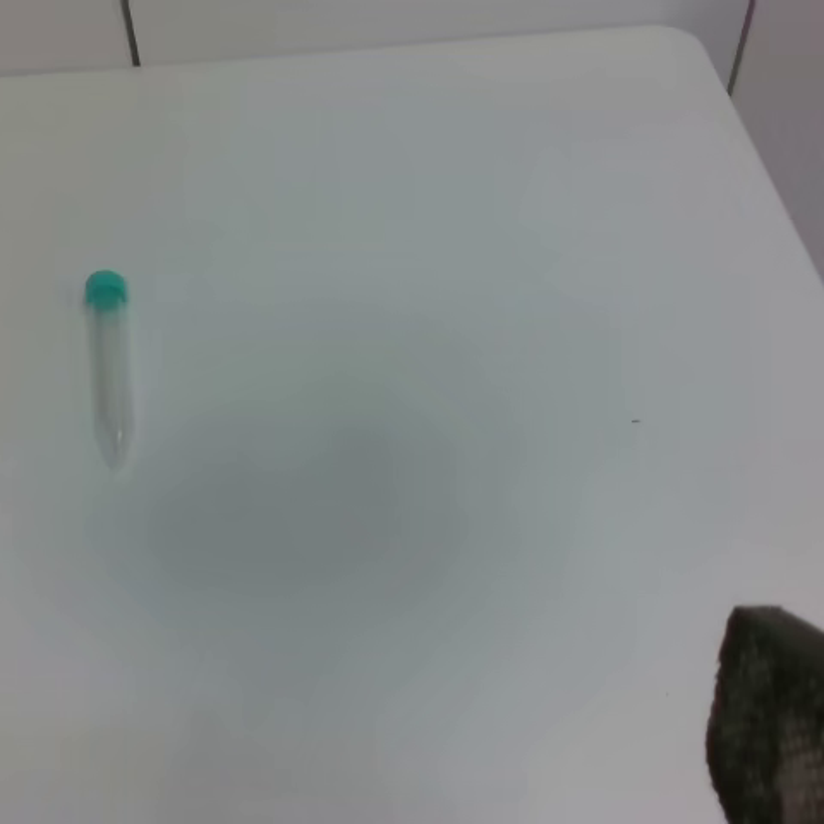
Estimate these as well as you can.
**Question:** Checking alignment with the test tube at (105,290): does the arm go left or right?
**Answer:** left

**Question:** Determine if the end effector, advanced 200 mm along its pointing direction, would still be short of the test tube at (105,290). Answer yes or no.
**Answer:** yes

